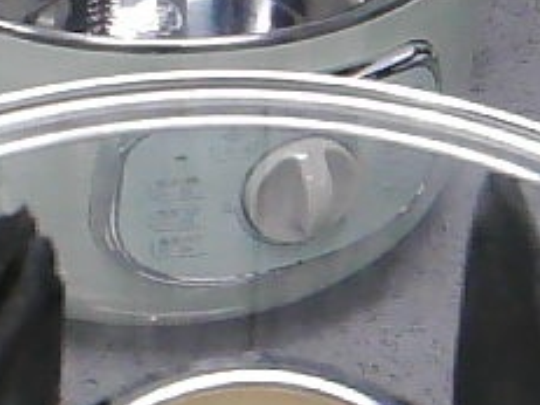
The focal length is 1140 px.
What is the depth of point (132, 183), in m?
0.35
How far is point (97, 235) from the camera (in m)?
0.36
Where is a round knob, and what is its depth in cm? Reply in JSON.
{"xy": [300, 183], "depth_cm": 35.7}
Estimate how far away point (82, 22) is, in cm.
51.2
